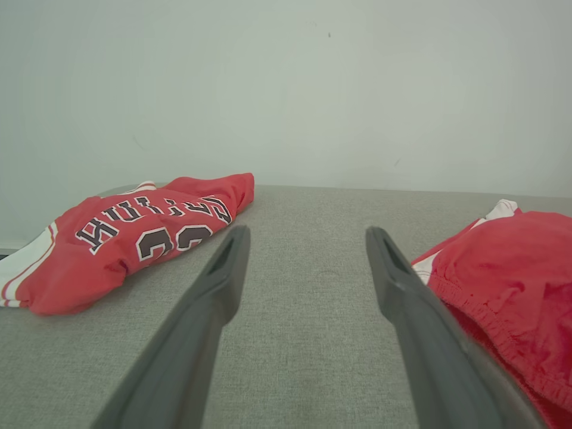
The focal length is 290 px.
Estimate how far the surface at (x=143, y=89) lies from the surface at (x=32, y=111) in the physical scene. Measure in centimetres. Answer in a sentence. -> The distance separating the surface at (x=32, y=111) and the surface at (x=143, y=89) is roughly 25.4 cm.
Depth estimate for the surface at (x=405, y=28), please. Measure in centimetres. Answer in a sentence. -> From the lens, the surface at (x=405, y=28) is about 53.9 cm away.
Which is farther from the spot the photo was taken from, the surface at (x=503, y=274) or the surface at (x=32, y=111)? Answer in a sentence. -> Given the surface at (x=503, y=274) and the surface at (x=32, y=111), the farther one from the lens is the surface at (x=32, y=111).
What's the depth of the surface at (x=243, y=350) in this frame? Measure in centimetres. Answer in a sentence. -> The range from the camera to the surface at (x=243, y=350) is 21.6 cm.
